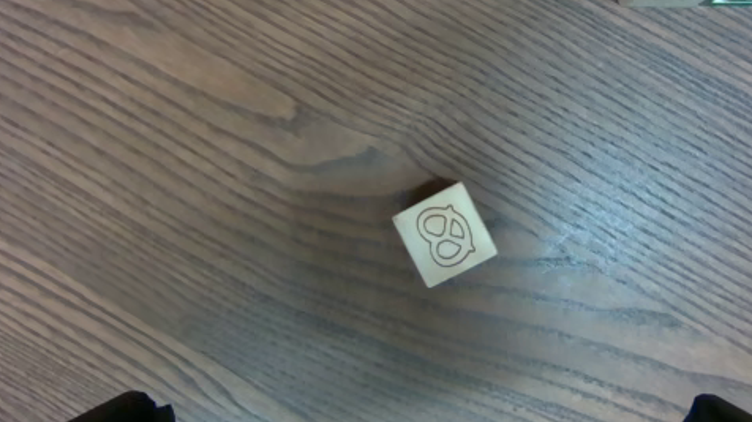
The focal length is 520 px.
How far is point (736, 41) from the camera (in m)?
0.203
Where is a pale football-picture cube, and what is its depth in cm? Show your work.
Position in the image: (443, 231)
Edges: (426, 199), (463, 270)
Span in the image = sqrt((463 - 426)**2 + (270 - 199)**2) = 80 px
True span ~ 3.0 cm
Depth = focal length * true span / span in the image = 520 * 3.0 / 80 = 19.5 cm
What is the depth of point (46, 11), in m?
0.225
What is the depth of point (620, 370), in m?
0.220
